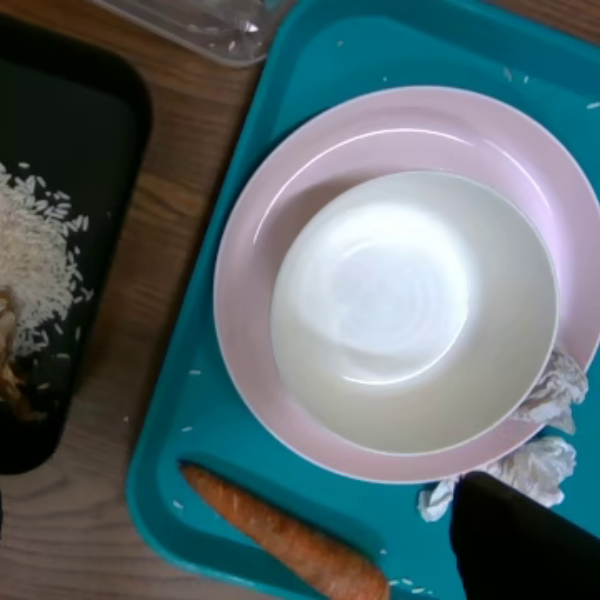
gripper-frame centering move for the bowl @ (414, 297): Right: 3.6in / down: 1.7in
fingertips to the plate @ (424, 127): 8.2in
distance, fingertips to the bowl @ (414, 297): 7.7in
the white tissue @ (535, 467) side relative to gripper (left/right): Right
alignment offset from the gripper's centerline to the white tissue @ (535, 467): Right: 5.8in / down: 4.5in
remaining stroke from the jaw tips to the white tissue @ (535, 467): 5.0in
